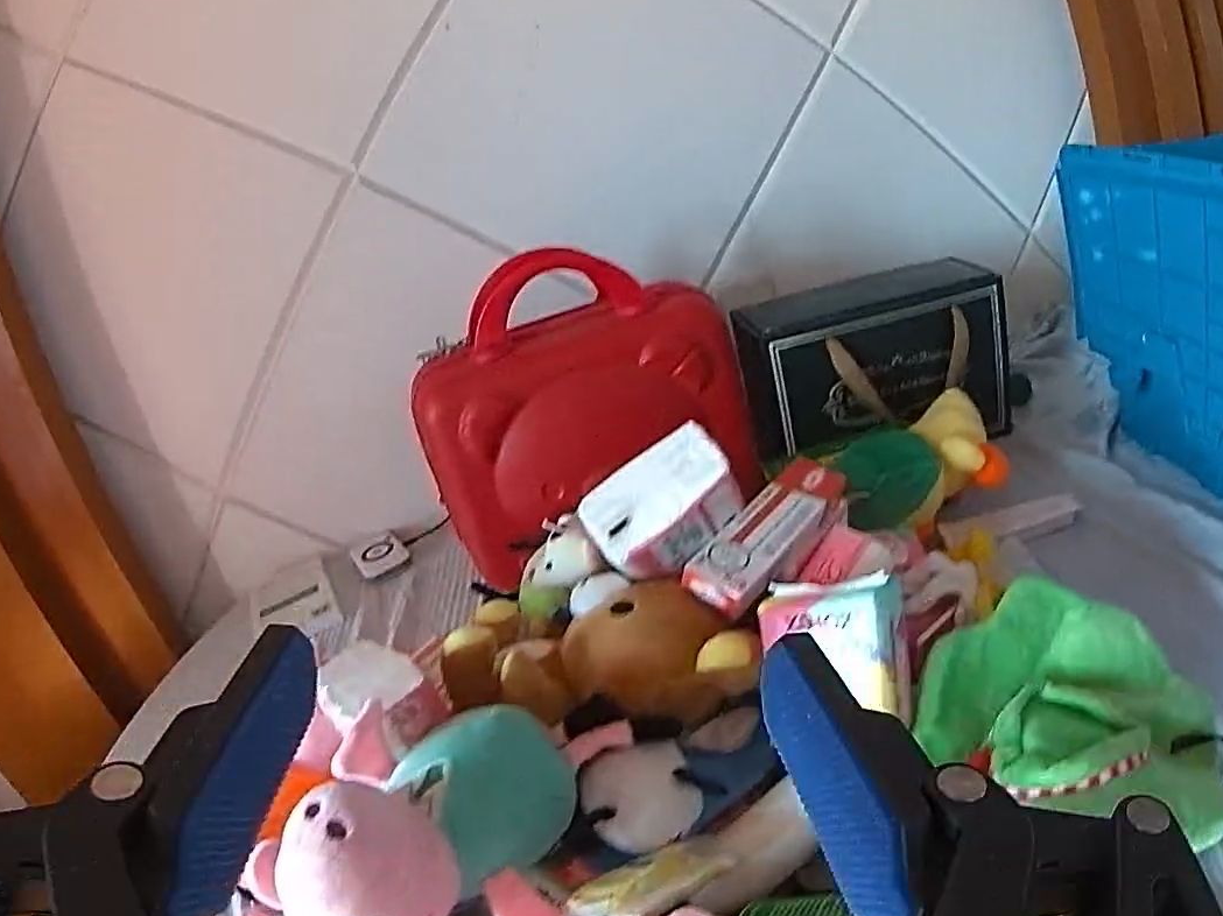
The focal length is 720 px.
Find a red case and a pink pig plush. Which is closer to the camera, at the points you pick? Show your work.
Red case: pixel (583, 407), depth ≈ 58.8 cm
Pink pig plush: pixel (350, 861), depth ≈ 23.1 cm
Depths: 23.1 < 58.8
Answer: pink pig plush
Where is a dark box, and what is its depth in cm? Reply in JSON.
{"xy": [886, 349], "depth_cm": 61.9}
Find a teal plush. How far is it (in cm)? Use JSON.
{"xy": [501, 780], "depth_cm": 31.4}
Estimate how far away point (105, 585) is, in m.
0.734
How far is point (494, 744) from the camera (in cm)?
32.3
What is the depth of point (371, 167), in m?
0.726
